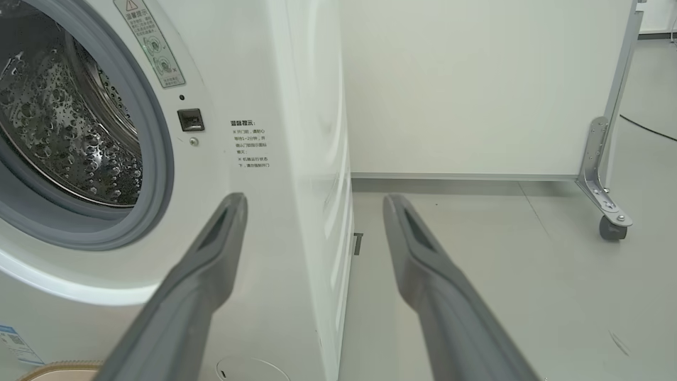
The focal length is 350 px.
Find the distance between the spot at pixel (124, 252) and the camera. I need it in inches. Reply in plain English.

The distance from the camera to the spot at pixel (124, 252) is 15.6 inches.

What depth would a depth sensor at the camera report for the spot at pixel (350, 358)? I need it in inches. Reply in plain English.

The spot at pixel (350, 358) sits 23.2 inches from the camera.

Based on this photo, what's the distance between the spot at pixel (88, 98) and the spot at pixel (619, 157)? I need it in inches. Reply in plain English.

The estimated distance from the spot at pixel (619, 157) to the spot at pixel (88, 98) is 54.8 inches.

Please report the distance between the lens and the spot at pixel (597, 158). I need it in inches. Reply in plain English.

Seen from the camera, the spot at pixel (597, 158) lies at a depth of 34.4 inches.

Figure out whether the spot at pixel (472, 42) or the spot at pixel (619, 157) is nearer the camera. Reply in plain English.

Checking the spot at pixel (619, 157) against the spot at pixel (472, 42), the one with less depth is the spot at pixel (472, 42).

